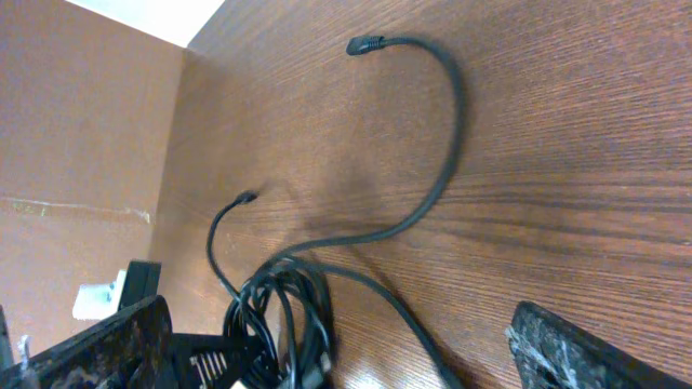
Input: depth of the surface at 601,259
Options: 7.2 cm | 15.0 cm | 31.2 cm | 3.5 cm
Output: 15.0 cm
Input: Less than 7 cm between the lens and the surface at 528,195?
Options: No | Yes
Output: No
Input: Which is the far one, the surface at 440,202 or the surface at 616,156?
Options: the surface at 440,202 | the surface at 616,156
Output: the surface at 440,202
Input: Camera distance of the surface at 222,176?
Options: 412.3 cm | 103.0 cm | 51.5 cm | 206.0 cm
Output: 51.5 cm
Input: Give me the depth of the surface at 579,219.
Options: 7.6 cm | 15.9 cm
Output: 15.9 cm
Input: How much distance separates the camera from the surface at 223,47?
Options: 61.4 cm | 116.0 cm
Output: 61.4 cm
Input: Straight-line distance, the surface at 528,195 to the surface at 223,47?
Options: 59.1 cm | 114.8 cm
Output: 59.1 cm
